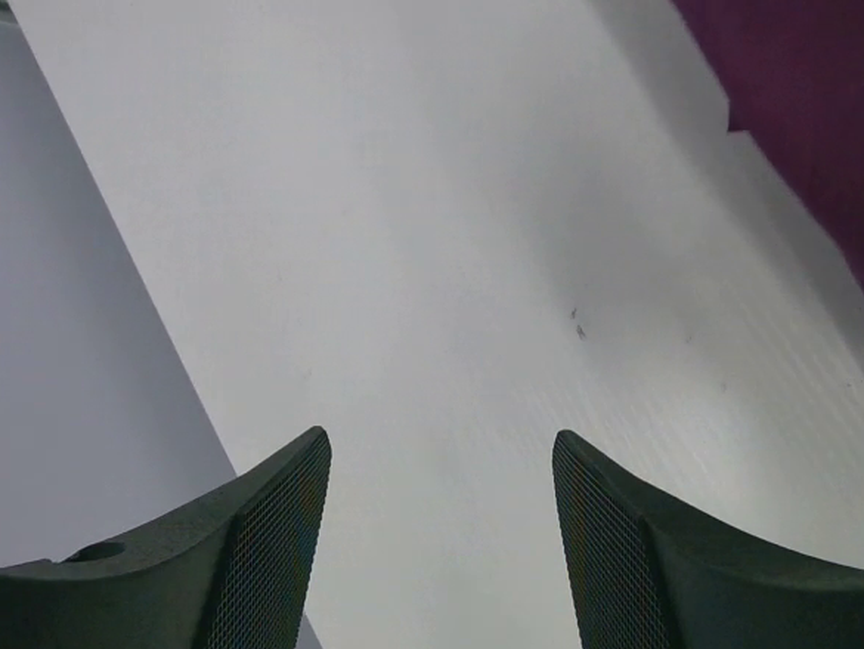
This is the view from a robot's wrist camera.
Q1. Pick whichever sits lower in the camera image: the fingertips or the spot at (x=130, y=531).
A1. In the camera image, the spot at (x=130, y=531) appears lower than the fingertips.

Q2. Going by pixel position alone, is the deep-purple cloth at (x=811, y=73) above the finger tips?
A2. Yes.

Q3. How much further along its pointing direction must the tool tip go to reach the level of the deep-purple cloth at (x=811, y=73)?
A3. Estimated 10.8 centimeters.

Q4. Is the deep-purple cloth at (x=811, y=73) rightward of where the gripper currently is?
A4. Yes

